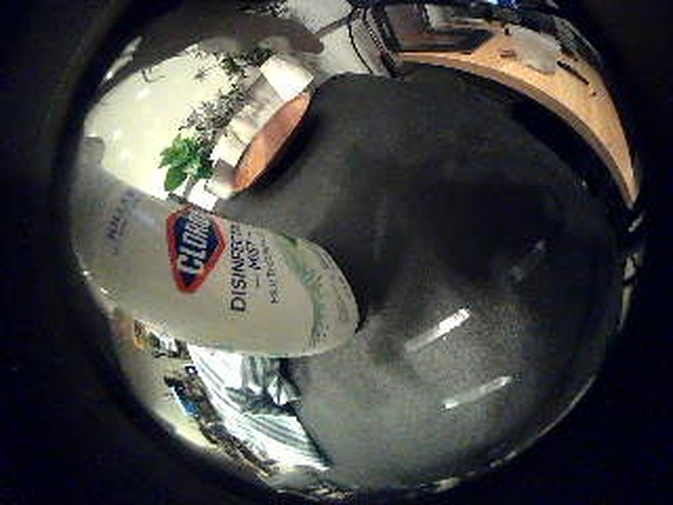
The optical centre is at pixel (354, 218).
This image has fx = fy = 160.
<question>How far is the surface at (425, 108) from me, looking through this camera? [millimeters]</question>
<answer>The depth is 159 mm.</answer>
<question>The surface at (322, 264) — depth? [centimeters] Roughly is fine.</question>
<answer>11 cm or so.</answer>
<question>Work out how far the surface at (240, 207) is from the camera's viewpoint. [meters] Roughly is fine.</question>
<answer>Maybe 0.31 m.</answer>
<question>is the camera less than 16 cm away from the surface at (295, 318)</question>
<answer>Yes.</answer>
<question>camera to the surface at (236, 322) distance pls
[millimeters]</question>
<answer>42 mm, roughly.</answer>
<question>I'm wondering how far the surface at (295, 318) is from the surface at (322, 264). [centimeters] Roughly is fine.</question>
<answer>5 cm</answer>
